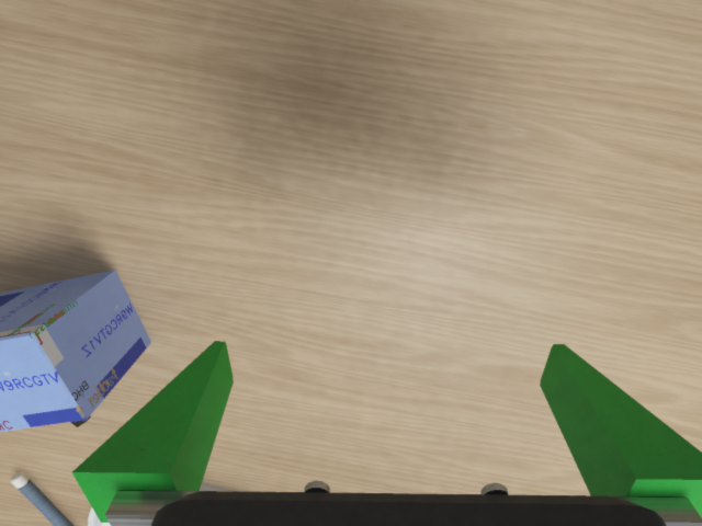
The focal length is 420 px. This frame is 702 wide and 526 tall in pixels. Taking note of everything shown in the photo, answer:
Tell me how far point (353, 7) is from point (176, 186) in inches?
4.62

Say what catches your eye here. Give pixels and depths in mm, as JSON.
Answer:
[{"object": "pen", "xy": [40, 500], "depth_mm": 309}, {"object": "box", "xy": [65, 349], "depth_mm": 190}]

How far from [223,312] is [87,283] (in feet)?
0.23

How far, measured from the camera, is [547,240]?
0.690ft

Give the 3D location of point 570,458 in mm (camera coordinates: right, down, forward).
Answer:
(141, 126, 270)

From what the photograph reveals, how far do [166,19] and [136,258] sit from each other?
0.389ft

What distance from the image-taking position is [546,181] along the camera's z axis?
198 millimetres

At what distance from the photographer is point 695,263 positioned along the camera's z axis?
211mm

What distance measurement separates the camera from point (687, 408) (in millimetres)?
248

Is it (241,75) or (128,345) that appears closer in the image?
(241,75)

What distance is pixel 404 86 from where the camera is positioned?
7.28 inches

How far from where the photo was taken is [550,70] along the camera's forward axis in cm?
17.9

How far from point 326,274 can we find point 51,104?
153mm

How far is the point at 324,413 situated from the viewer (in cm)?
26.6

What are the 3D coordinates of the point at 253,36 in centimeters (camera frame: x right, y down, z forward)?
(-4.2, -9.7, 18.0)

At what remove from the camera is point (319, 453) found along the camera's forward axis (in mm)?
281

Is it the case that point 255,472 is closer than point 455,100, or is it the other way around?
point 455,100
